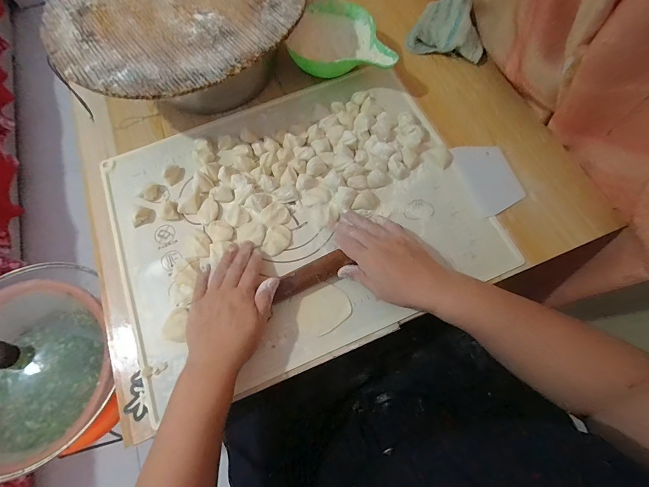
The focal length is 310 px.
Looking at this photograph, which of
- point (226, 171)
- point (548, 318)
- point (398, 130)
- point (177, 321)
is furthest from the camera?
point (398, 130)

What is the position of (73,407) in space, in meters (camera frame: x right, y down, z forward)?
(-0.420, 0.274, 0.510)

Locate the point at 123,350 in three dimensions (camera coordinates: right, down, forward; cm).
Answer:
(-25.2, 13.4, 38.3)

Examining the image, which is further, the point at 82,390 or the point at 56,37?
the point at 82,390

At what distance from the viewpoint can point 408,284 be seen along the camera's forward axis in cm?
34.1

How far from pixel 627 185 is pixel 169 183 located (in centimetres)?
63.1

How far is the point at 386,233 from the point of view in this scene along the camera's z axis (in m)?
0.382

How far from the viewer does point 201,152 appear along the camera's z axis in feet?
1.531

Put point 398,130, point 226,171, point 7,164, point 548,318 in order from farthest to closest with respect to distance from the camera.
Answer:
1. point 7,164
2. point 398,130
3. point 226,171
4. point 548,318

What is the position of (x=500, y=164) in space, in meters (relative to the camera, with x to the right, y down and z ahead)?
(0.261, -0.117, 0.465)

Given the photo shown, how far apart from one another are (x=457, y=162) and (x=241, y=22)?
35.6cm

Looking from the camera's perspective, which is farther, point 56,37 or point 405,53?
point 405,53

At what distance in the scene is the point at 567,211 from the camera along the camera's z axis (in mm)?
440

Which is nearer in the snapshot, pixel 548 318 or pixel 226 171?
pixel 548 318

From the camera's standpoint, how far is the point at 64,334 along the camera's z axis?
22.33 inches

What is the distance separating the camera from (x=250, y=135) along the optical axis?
1.575 ft

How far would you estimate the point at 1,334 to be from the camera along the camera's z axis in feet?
1.786

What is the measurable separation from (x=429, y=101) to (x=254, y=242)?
37.4 cm

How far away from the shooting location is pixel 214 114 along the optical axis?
51.7cm

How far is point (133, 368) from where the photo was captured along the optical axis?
38.0 cm

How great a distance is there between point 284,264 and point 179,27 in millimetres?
340

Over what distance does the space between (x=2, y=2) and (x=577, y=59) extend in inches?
81.93

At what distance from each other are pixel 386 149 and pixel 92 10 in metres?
0.454
